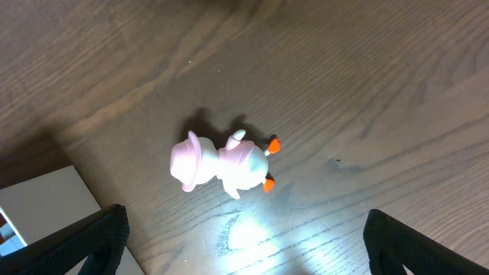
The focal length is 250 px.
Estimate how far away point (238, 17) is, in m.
0.283
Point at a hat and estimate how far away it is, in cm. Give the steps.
Location: (187, 150)
Opposite edges: (180, 181), (191, 131)
Size in pixels = √((191 - 180)² + (181 - 131)²) = 51 px
Real size ≈ 5.4 cm
Distance = focal length × real size / size in pixels = 250 × 5.4 / 51 = 26.5 cm
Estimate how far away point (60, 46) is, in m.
0.295
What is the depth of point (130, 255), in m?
0.321
